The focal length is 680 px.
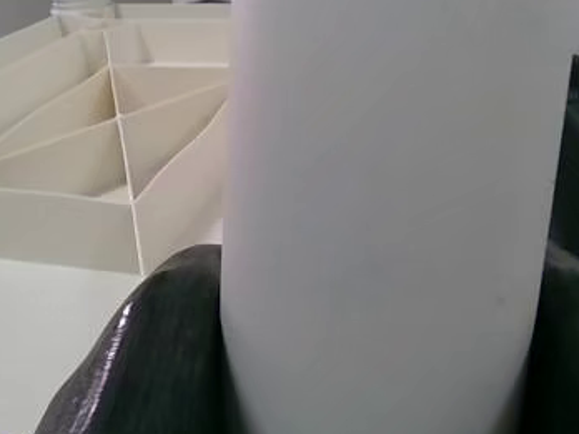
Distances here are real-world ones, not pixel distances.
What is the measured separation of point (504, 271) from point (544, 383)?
13mm

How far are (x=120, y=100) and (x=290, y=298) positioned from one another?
1.281 feet

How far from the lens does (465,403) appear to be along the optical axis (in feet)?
0.212

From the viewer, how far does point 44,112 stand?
1.243ft

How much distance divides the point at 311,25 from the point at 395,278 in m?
0.024

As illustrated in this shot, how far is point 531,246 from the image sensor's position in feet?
0.213

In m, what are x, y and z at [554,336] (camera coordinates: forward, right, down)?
(0.066, 0.026, 0.012)

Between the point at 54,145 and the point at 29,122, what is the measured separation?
2.09 inches

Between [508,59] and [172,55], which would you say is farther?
[172,55]

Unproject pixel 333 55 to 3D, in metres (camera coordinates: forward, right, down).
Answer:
(0.060, 0.004, -0.014)

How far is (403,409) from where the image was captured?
6.4cm

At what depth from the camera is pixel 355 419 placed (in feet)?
0.210

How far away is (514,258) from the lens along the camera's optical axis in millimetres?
64

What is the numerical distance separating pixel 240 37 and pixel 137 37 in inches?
20.35

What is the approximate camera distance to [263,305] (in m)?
0.066

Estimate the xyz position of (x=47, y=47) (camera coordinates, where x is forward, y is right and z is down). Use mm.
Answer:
(498, -179, -126)

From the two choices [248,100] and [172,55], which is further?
[172,55]

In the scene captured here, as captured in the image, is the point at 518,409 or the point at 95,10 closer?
the point at 518,409

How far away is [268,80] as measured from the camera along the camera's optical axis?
0.062 meters

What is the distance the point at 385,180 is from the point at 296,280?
0.041 ft

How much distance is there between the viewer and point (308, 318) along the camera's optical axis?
0.209 ft
